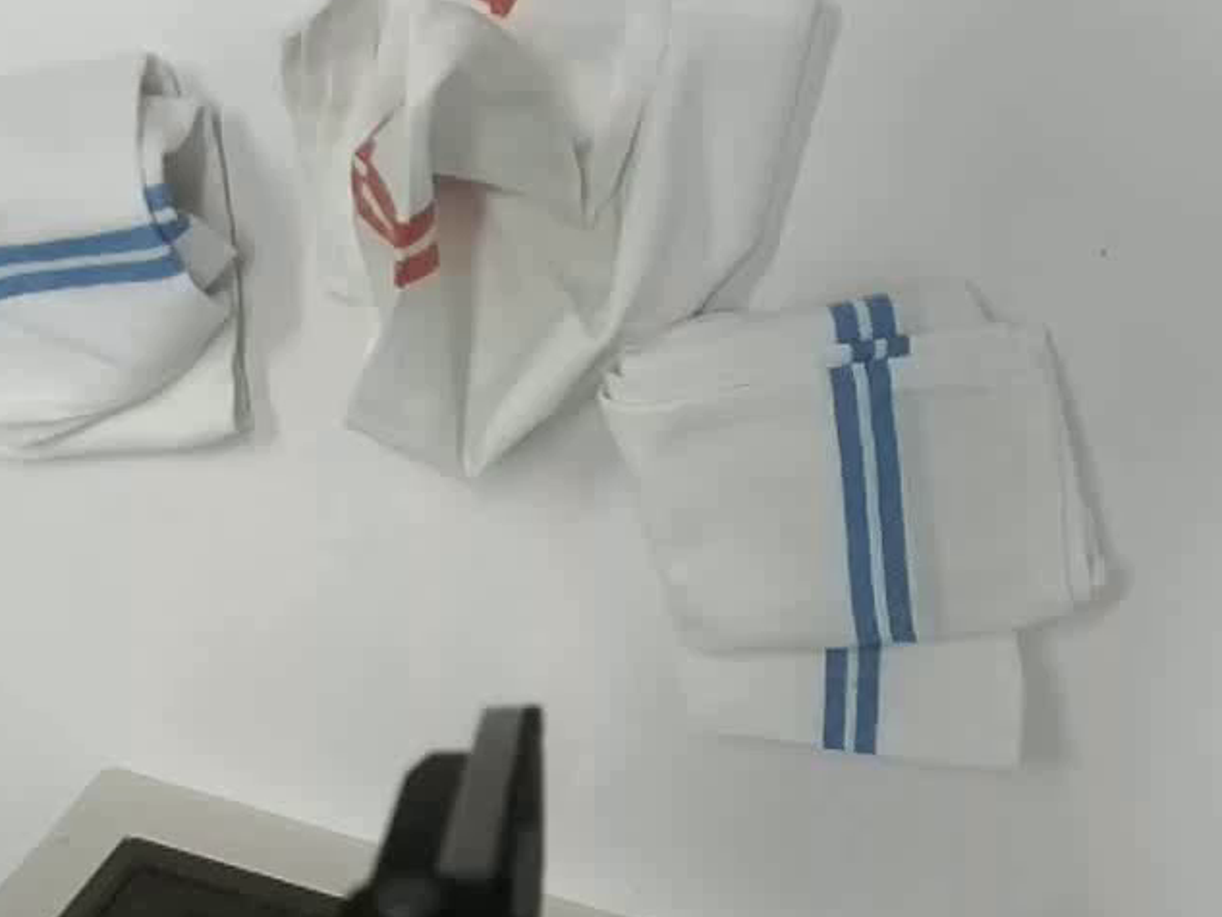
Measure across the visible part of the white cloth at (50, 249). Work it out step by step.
Physical span ≈ 16.6 cm
Opposite edges: (19, 74), (87, 453)
Apparent span = √((87 − 19)² + (453 − 74)²) = 385 px
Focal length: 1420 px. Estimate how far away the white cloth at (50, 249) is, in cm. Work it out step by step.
Distance from the camera = focal length × physical span / apparent span = 1420 × 16.6 / 385 = 61.2 cm
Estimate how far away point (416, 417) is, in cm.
55.1
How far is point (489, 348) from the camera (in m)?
0.549
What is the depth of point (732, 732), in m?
0.664
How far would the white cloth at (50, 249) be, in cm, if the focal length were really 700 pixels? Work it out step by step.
Distance from the camera = focal length × physical span / apparent span = 700 × 16.6 / 385 = 30.2 cm
